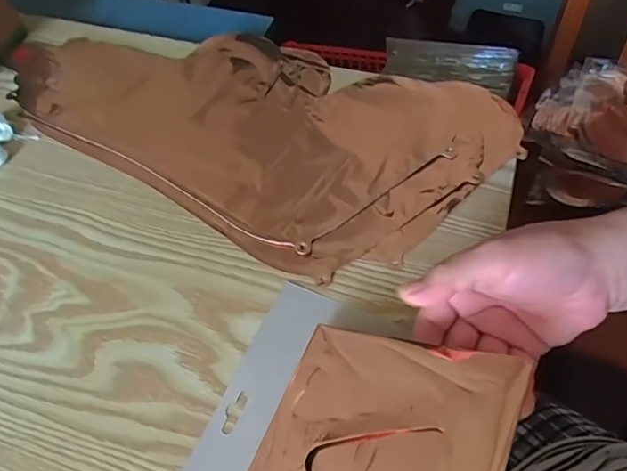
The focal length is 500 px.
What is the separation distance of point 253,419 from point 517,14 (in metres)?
1.869

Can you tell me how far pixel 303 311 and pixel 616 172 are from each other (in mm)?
573

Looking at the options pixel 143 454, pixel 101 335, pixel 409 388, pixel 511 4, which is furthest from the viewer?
pixel 511 4

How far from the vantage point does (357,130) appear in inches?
17.54

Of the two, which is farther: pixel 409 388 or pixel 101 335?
pixel 101 335

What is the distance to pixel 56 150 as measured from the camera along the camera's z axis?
1.514 ft

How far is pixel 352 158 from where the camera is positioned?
1.411 feet

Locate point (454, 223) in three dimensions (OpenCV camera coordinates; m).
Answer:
(0.109, -0.009, 0.388)

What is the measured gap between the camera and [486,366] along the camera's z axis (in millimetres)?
248

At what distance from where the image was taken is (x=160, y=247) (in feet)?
1.295

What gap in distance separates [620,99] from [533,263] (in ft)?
2.252

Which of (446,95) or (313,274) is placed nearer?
(313,274)

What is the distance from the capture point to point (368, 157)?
42.8cm

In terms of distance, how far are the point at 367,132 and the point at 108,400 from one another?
292mm

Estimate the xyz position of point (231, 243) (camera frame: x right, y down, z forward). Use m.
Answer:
(-0.064, 0.006, 0.391)

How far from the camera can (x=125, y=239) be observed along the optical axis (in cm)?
40.2

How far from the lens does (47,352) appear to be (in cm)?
35.2

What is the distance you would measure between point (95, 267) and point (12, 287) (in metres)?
0.063

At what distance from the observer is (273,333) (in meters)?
0.346

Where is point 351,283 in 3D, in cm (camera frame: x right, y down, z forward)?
(2.8, 3.5, 36.5)

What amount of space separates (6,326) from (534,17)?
75.59 inches

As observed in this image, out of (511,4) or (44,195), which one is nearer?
(44,195)

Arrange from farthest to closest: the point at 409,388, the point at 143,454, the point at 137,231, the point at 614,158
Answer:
the point at 614,158
the point at 137,231
the point at 143,454
the point at 409,388
